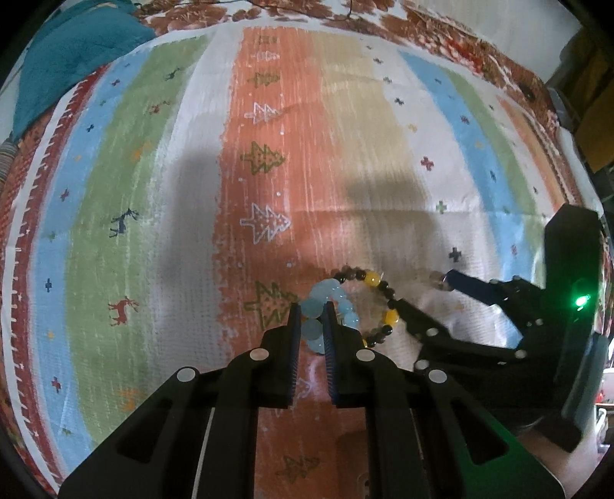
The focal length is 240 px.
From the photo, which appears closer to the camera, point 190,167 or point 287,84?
point 190,167

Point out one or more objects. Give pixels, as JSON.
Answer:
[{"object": "teal fabric", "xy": [68, 50]}, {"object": "small silver ring", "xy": [438, 276]}, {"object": "light blue bead bracelet", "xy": [325, 298]}]

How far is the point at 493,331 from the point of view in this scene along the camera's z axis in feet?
0.676

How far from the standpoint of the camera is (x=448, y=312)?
20.4cm

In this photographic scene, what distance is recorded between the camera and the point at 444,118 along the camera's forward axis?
28.7 cm

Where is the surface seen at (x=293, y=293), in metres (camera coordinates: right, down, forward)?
(-0.014, 0.032, 0.183)

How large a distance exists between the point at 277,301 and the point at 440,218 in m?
0.191

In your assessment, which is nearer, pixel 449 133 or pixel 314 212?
pixel 314 212

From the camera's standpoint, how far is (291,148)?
22.0 cm

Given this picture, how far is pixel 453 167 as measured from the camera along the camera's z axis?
0.837 feet

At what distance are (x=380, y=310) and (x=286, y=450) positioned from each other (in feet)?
0.483

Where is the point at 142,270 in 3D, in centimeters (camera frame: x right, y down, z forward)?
(-14.4, 1.5, 16.4)

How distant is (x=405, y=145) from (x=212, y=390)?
0.295 metres

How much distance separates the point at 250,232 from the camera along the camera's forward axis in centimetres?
19.0

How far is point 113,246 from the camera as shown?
0.164 meters

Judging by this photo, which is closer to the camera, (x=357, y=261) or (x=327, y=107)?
(x=357, y=261)

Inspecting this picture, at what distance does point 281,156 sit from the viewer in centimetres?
21.6

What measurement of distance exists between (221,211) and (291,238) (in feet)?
0.213
